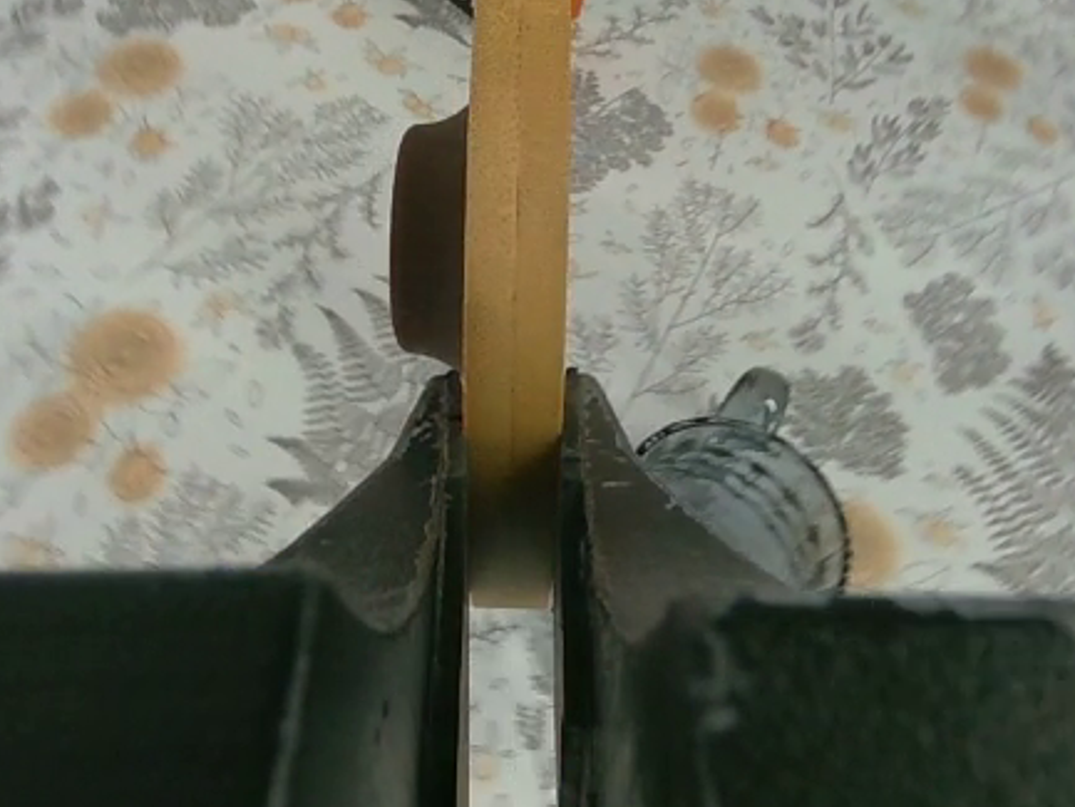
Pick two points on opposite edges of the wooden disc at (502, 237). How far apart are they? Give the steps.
Actual size: about 1.2 cm
Edge pixels: (464, 236), (566, 239)
Apparent size = sqrt((566 - 464)^2 + (239 - 236)^2) = 102 px
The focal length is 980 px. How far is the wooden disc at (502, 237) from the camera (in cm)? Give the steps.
Distance = focal length * actual size / apparent size = 980 * 1.2 / 102 = 11.5 cm
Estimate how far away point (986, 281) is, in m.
0.508
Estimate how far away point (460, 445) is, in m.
0.113
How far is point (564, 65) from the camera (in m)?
0.114
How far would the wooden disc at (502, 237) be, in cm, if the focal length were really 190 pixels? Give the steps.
Distance = focal length * actual size / apparent size = 190 * 1.2 / 102 = 2.2 cm
